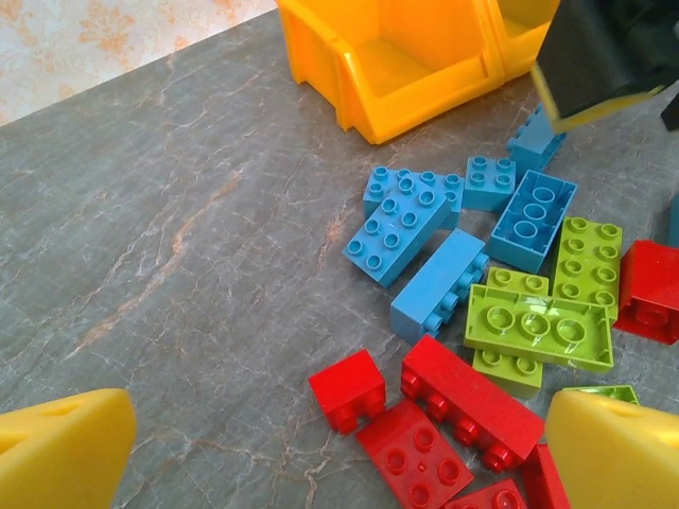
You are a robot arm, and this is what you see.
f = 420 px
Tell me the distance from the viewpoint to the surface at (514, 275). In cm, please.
I'd say 23.1cm.
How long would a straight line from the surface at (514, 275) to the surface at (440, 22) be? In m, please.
Roughly 0.235m.
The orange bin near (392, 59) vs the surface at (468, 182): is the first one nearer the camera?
nope
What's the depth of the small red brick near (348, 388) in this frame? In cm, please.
Approximately 19.2cm.
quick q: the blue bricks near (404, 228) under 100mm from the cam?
nope
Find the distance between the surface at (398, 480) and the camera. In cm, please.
Maybe 17.8cm.
